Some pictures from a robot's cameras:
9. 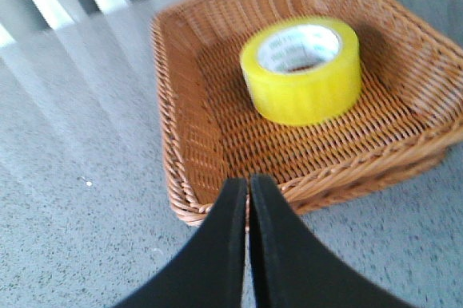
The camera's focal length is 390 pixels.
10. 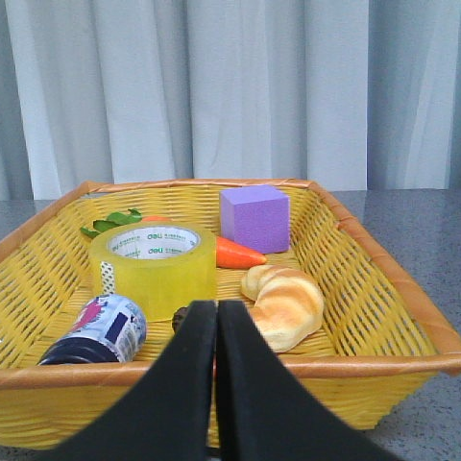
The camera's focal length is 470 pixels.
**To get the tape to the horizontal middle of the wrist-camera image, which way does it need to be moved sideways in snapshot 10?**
right

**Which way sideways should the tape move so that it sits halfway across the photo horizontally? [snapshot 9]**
left

